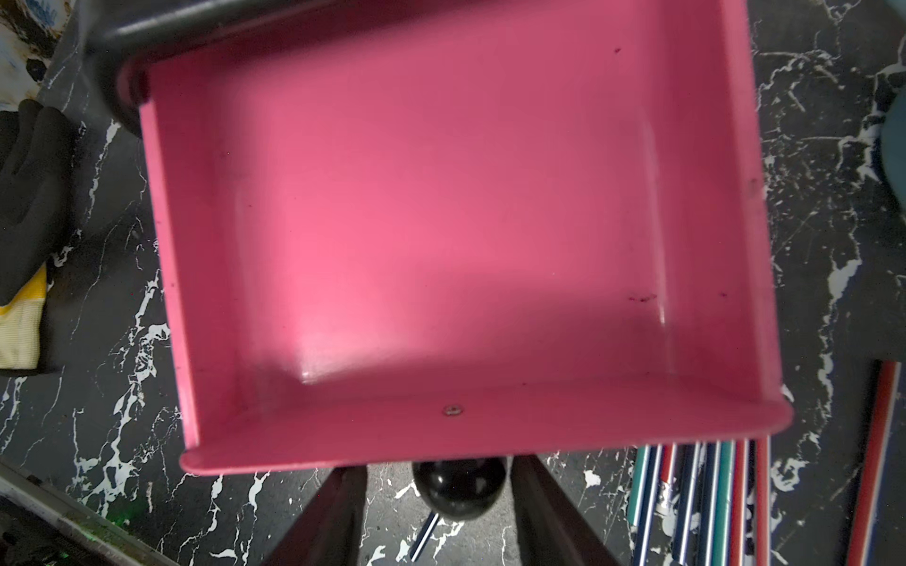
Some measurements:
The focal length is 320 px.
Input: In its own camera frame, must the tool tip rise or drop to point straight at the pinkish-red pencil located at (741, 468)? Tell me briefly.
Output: It's down.
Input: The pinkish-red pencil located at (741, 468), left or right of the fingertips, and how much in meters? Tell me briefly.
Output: 0.189m to the right, roughly.
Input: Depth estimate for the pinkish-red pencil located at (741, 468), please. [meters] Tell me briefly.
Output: Around 0.199m.
